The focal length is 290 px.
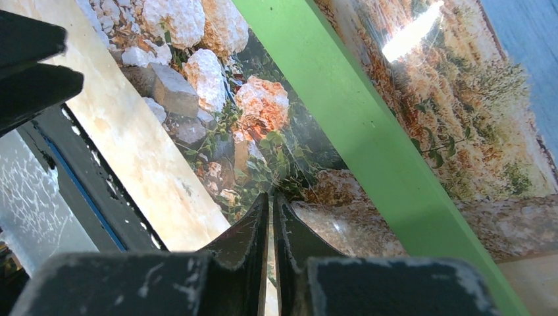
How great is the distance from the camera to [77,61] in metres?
0.22

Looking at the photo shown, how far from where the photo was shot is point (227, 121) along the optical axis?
0.495ft

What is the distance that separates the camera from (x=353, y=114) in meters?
0.09

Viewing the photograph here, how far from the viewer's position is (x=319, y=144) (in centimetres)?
12.8

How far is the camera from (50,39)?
0.12 meters

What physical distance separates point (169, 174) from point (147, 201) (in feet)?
0.16

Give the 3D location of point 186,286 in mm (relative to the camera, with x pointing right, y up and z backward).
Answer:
(-10, -14, -32)

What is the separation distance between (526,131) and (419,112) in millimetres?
32

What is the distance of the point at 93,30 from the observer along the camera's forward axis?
19.1 cm

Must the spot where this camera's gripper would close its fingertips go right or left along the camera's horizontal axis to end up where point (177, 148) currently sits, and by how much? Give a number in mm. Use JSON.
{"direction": "left", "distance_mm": 61}

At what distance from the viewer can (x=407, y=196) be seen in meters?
0.09

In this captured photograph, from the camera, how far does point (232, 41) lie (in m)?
0.13

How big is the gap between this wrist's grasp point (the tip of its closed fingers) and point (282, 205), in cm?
2.6

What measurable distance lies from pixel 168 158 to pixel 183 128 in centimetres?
3.6

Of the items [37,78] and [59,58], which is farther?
[59,58]

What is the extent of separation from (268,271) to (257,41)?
13.5 cm

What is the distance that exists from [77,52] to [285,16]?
0.20m

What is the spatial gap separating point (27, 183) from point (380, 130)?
46.8 cm

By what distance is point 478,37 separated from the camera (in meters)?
0.09

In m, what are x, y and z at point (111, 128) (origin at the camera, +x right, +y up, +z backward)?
(-0.134, 0.025, -0.225)

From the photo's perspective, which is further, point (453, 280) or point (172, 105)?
point (172, 105)

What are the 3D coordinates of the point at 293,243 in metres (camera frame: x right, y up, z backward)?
(0.004, -0.024, -0.083)

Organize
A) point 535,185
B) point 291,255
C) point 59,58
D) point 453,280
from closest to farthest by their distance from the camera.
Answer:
point 453,280
point 291,255
point 535,185
point 59,58

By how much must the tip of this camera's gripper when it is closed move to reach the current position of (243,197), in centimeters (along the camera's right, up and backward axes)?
(-1.7, -0.1, -1.9)

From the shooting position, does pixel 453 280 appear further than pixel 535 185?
No

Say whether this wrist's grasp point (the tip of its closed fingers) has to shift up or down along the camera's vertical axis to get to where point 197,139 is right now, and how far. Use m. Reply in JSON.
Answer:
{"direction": "up", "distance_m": 0.032}

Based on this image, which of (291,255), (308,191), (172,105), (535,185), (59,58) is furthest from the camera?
(59,58)
